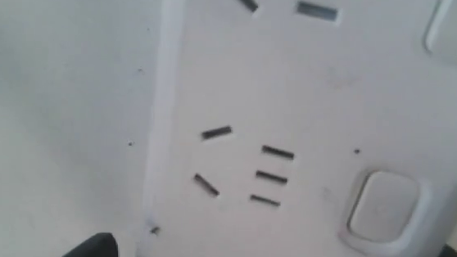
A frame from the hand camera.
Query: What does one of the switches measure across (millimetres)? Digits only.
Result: 12
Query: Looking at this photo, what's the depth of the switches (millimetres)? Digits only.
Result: 85
